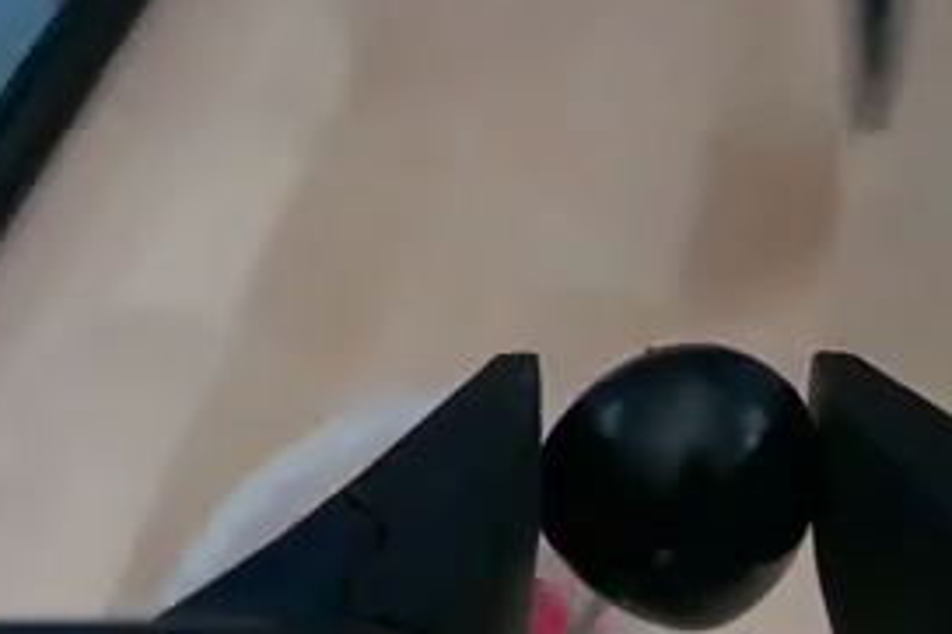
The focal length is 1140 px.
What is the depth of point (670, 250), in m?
0.385
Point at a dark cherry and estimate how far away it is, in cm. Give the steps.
Location: (680, 446)
Opposite edges: (586, 583), (786, 382)
Span in the image = sqrt((786 - 586)**2 + (583 - 382)**2) = 284 px
Real span ~ 2.5 cm
Distance from the camera = focal length * real span / span in the image = 1140 * 2.5 / 284 = 10.0 cm
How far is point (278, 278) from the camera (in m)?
0.388
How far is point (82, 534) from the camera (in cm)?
33.5
